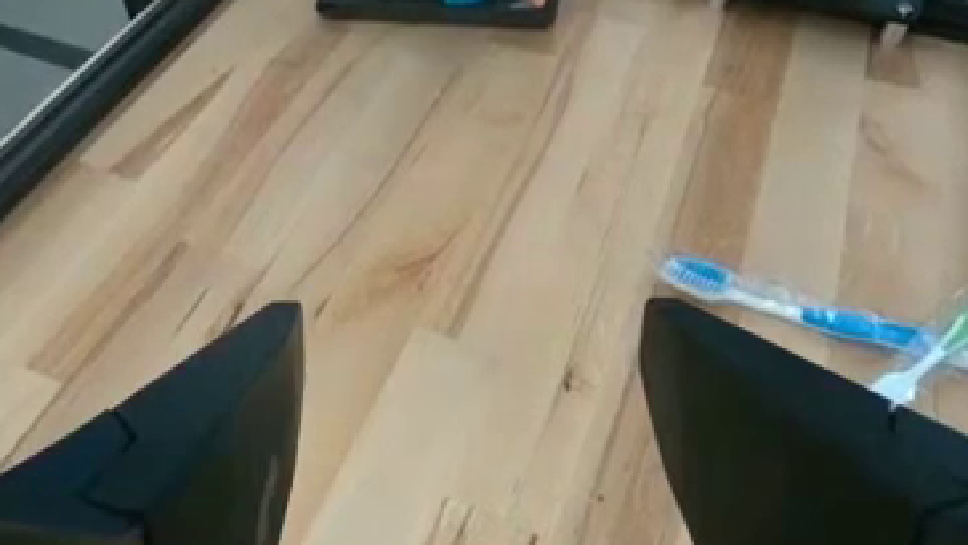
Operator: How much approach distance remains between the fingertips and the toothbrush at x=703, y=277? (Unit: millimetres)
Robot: 261 millimeters
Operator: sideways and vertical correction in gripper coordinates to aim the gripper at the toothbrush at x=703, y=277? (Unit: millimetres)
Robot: right by 127 millimeters; down by 124 millimeters
